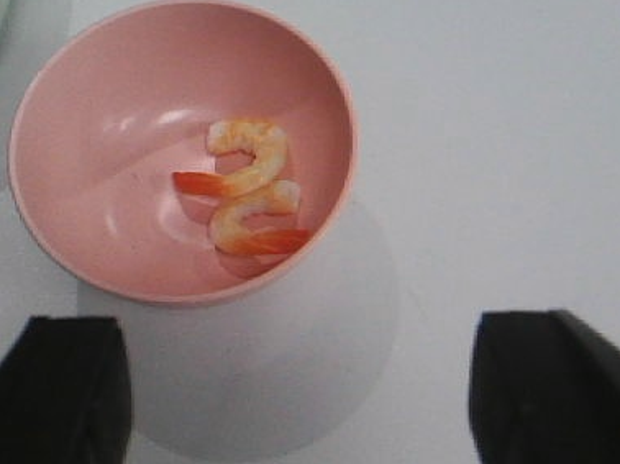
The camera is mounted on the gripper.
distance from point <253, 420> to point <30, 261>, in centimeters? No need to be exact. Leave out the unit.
12
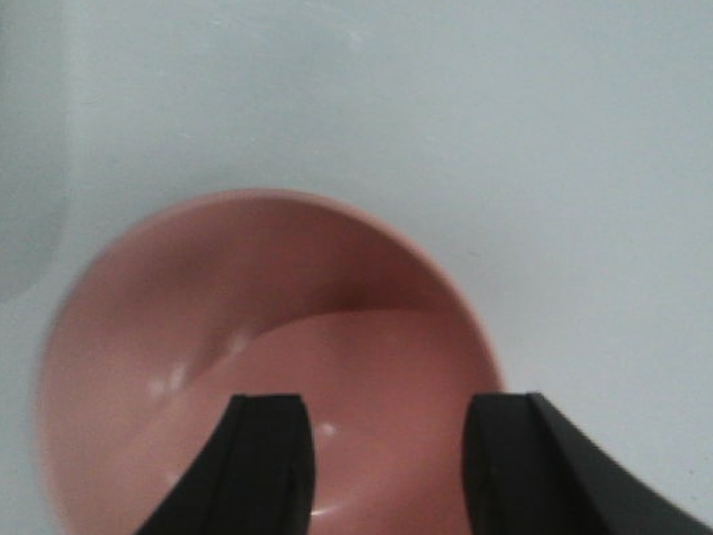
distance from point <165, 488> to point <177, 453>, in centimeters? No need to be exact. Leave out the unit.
1
